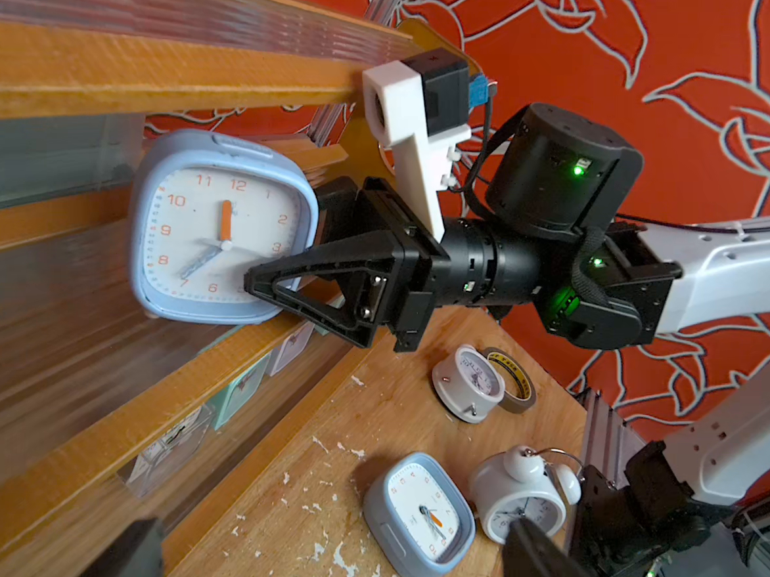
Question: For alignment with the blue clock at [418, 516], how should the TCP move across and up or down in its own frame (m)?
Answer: 0.085 metres right and 0.274 metres down

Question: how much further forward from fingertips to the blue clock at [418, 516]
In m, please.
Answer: Around 0.215 metres

